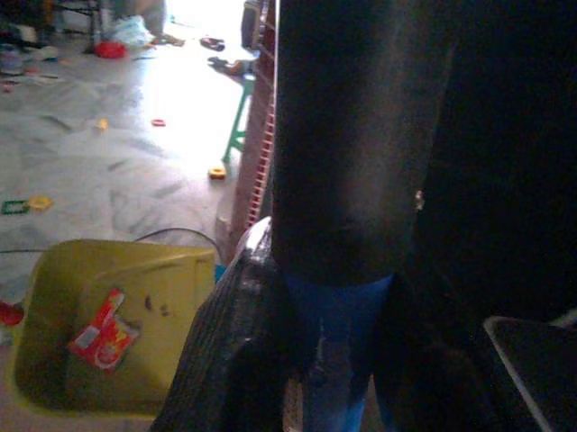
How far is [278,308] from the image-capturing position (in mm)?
62

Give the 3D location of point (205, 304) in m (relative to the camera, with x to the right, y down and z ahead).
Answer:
(-0.014, 0.016, 0.063)

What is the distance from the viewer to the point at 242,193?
0.951 meters

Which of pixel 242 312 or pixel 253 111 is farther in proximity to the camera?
pixel 253 111

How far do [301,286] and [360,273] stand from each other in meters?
0.011

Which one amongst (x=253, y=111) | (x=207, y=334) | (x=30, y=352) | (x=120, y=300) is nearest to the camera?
(x=207, y=334)

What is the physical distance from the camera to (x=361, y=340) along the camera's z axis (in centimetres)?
7.0

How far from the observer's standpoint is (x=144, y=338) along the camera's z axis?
64.7 cm

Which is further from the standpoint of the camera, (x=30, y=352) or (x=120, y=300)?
(x=120, y=300)

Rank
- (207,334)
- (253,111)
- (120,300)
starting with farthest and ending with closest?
(253,111) → (120,300) → (207,334)

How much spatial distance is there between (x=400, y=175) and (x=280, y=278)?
0.089 ft

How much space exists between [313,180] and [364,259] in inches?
0.62

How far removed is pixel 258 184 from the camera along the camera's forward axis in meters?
0.855

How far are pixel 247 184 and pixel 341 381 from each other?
0.847m

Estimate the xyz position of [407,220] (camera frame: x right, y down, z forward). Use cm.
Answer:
(2.0, 0.2, 6.2)

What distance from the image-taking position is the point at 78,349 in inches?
24.04

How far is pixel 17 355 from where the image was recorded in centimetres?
47.8

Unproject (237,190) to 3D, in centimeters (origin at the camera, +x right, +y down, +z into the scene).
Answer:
(-13.4, -5.6, 97.6)

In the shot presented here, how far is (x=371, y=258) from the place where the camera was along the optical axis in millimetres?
61

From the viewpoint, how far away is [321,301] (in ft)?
0.214

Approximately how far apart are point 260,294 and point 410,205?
0.096 ft

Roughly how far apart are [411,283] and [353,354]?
1.9 centimetres

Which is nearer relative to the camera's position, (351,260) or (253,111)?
(351,260)
